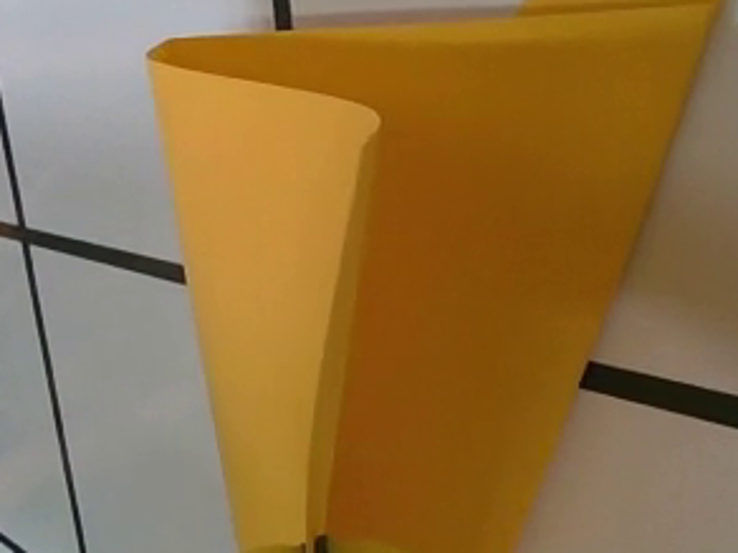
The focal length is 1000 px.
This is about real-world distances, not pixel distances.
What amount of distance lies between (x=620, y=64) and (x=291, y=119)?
0.116 feet

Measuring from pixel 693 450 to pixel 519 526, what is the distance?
31 mm

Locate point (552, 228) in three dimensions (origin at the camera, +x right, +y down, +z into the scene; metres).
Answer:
(0.021, -0.006, 0.117)

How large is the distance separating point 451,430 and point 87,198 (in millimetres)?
104

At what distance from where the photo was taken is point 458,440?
5.26 inches

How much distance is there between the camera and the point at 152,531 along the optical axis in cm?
22.1

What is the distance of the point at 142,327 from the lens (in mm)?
200

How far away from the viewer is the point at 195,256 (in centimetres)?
13.0

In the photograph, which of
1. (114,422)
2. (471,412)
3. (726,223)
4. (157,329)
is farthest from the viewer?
(114,422)

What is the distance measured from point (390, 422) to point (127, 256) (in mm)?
87

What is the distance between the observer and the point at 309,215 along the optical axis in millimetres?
112

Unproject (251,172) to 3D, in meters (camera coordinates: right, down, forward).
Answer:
(-0.014, -0.012, 0.117)

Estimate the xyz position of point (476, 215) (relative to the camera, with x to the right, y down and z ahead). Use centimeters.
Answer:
(1.2, -0.7, 11.8)

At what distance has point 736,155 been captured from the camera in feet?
0.342

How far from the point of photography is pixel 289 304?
117 mm

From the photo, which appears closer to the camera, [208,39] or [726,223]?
[726,223]

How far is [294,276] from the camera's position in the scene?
0.381 feet

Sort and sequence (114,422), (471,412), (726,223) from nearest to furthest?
(726,223)
(471,412)
(114,422)

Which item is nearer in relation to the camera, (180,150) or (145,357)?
(180,150)

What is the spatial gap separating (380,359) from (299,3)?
0.054 metres

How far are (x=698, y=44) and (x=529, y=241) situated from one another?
2.9cm

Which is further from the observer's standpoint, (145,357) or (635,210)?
(145,357)

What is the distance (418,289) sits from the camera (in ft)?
0.400
